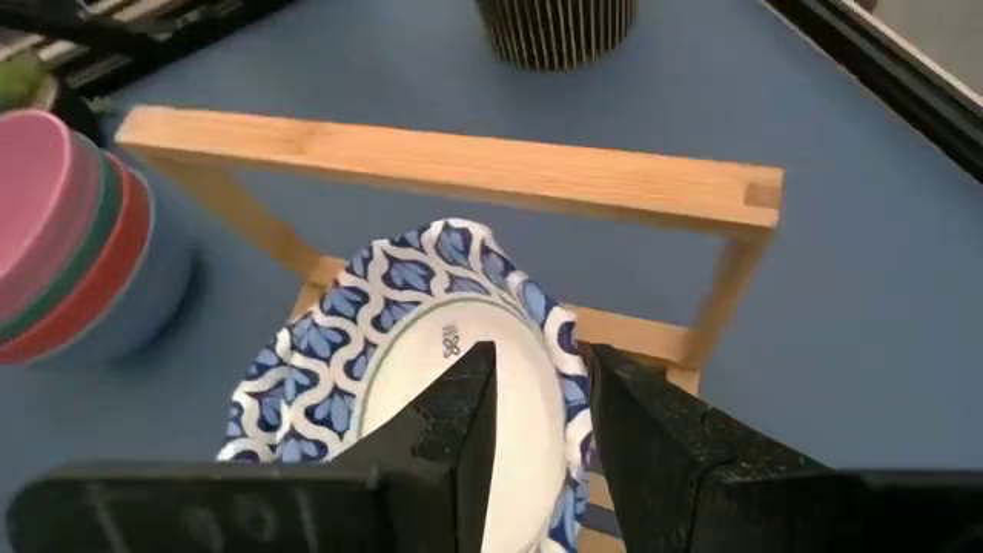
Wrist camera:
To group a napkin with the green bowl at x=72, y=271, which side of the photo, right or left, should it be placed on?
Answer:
Left.
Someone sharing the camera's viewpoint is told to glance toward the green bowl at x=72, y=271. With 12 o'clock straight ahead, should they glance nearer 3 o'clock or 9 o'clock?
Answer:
9 o'clock.
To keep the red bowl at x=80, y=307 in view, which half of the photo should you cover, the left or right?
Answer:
Right.
